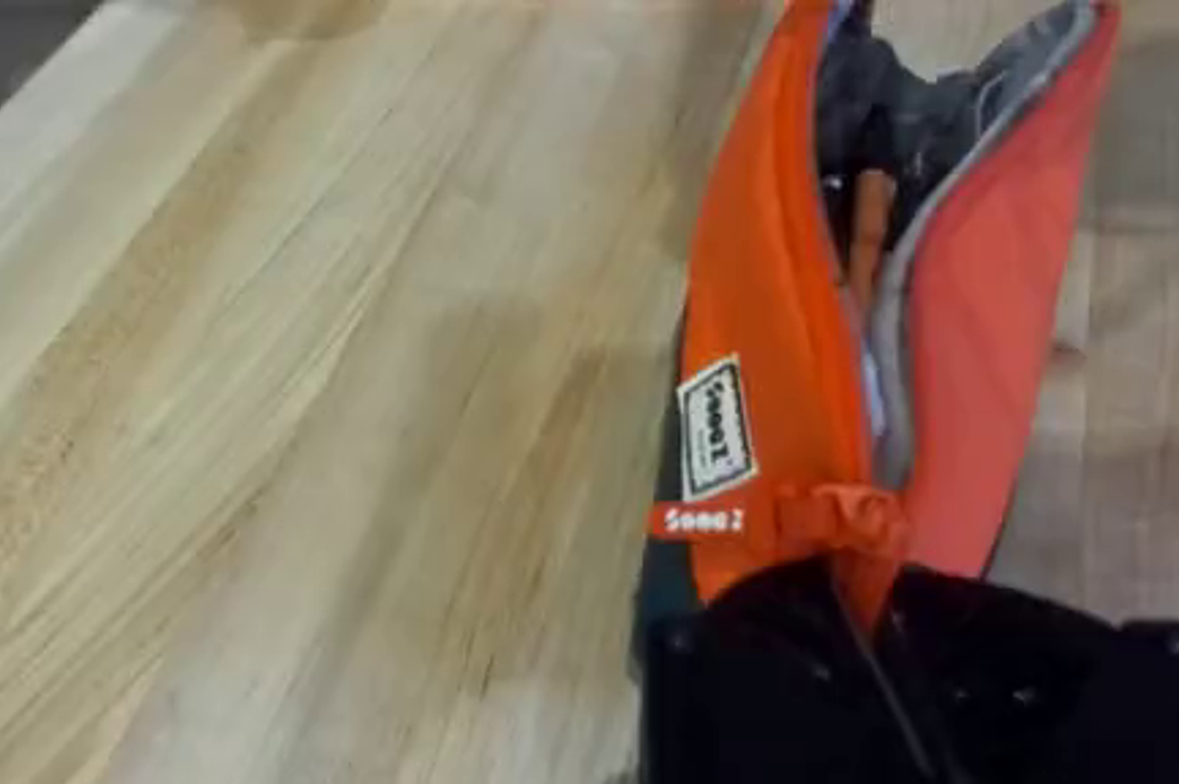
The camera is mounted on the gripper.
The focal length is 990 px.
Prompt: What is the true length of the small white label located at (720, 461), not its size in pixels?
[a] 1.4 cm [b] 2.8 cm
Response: [b]

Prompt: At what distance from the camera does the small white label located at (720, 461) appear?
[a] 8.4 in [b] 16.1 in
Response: [a]

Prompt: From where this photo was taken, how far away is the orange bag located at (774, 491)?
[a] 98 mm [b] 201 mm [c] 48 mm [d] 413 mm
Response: [b]

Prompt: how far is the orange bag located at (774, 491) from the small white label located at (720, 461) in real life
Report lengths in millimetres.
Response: 17 mm

